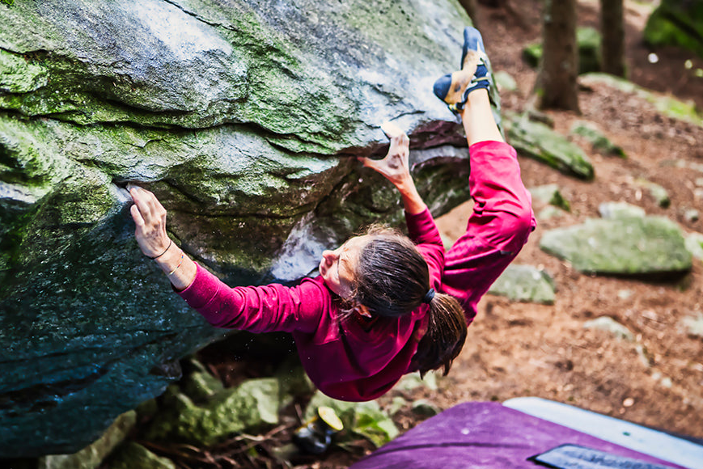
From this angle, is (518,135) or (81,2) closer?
(81,2)

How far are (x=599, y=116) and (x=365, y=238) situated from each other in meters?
9.07

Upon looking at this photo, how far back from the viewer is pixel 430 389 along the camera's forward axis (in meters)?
5.03

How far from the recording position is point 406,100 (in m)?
3.20

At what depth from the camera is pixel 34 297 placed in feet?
8.05

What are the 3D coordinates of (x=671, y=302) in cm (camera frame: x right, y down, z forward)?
(331, 71, 633)

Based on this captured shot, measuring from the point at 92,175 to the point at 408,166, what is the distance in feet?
5.12

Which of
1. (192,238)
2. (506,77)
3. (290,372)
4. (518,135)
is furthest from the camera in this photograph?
(506,77)

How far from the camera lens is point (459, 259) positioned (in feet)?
9.61

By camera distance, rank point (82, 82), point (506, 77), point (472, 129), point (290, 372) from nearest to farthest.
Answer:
point (82, 82) < point (472, 129) < point (290, 372) < point (506, 77)

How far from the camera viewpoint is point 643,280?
6566 mm

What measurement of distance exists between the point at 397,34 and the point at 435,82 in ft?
1.20

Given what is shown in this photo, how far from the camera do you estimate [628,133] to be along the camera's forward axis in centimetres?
998

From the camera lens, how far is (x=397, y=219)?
3559 mm

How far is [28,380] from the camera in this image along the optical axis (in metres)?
2.95

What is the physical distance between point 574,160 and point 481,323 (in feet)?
11.6

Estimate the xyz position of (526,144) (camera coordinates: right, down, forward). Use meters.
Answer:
(2.35, -1.21, 8.25)

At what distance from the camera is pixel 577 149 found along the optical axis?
8419mm

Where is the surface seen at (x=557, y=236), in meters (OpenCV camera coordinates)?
(2.29, 0.02, 6.80)

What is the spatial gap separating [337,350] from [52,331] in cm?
126

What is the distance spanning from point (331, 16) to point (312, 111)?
0.61 m

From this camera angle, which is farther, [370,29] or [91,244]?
[370,29]

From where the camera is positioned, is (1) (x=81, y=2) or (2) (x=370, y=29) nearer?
(1) (x=81, y=2)
